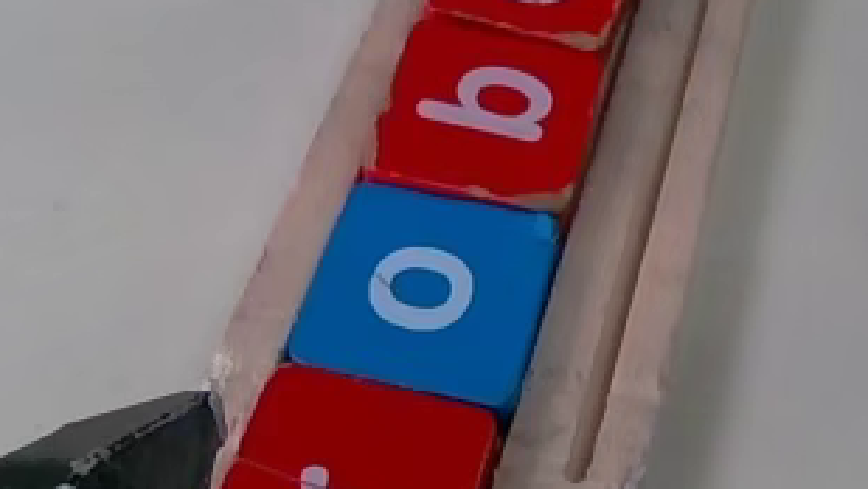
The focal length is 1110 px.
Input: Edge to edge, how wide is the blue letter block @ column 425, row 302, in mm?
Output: Something like 31mm.
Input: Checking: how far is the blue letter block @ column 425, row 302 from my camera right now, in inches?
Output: The depth is 6.0in.
